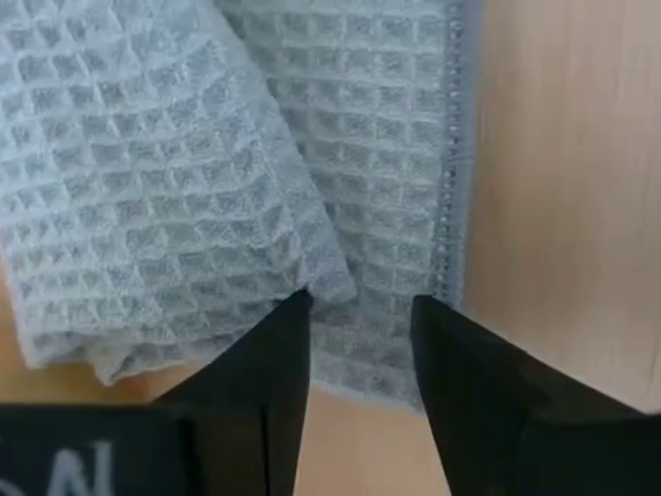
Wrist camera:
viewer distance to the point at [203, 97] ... 0.104 m
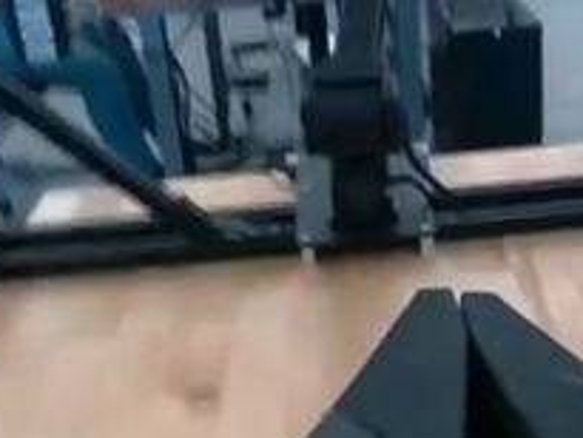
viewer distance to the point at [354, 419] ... 0.075 m
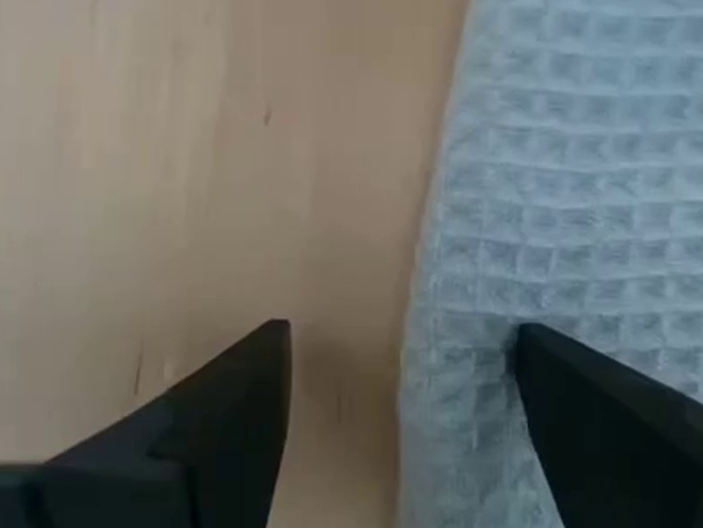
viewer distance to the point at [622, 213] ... 0.111 m
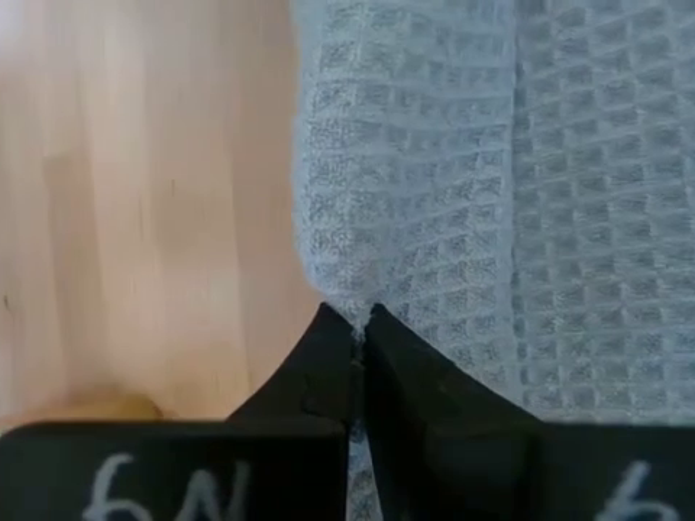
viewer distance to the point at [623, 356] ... 0.119 m
